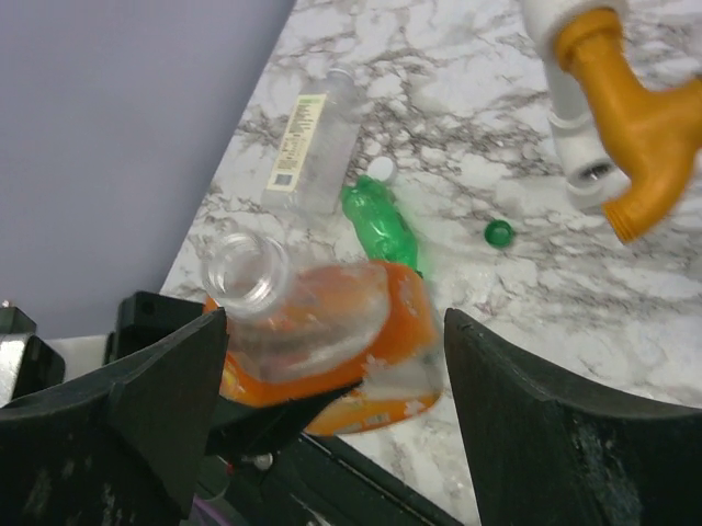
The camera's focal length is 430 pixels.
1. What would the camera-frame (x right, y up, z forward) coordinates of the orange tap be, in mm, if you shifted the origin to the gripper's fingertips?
(118, 72, 12)
